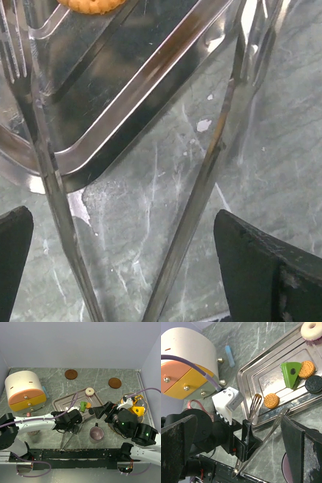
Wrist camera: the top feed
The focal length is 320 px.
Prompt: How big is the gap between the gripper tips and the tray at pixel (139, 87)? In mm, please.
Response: 65

